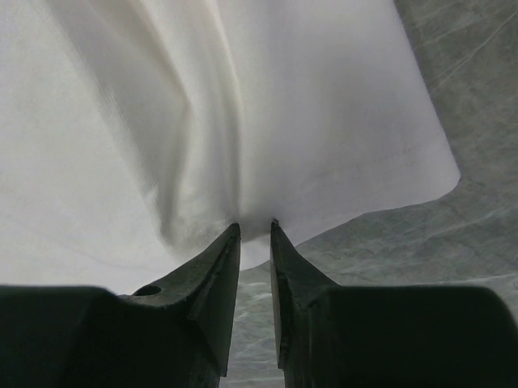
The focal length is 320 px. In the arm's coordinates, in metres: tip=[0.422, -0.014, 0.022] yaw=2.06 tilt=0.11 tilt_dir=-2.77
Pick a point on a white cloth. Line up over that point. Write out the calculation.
White cloth: pixel (163, 121)
Going straight down, the gripper lands at: (254, 224)
Gap right in the image ~ -0.032 m
Gap up in the image ~ 0.055 m
Image right, in the arm's axes = (cos(yaw), sin(yaw)) = (cos(2.06), sin(2.06)) = (-0.470, 0.883)
Image up, in the arm's axes = (-sin(yaw), cos(yaw)) = (-0.883, -0.470)
Move = gap right * image right + gap up * image up = -0.032 * (-0.470, 0.883) + 0.055 * (-0.883, -0.470) = (-0.034, -0.054) m
Goal = tip + move = (0.422, -0.014) + (-0.034, -0.054) = (0.388, -0.068) m
Length of the move = sqrt((-0.034)**2 + (-0.054)**2) = 0.064 m
Already lined up (within 0.02 m)? 0.064 >= 0.02, so no
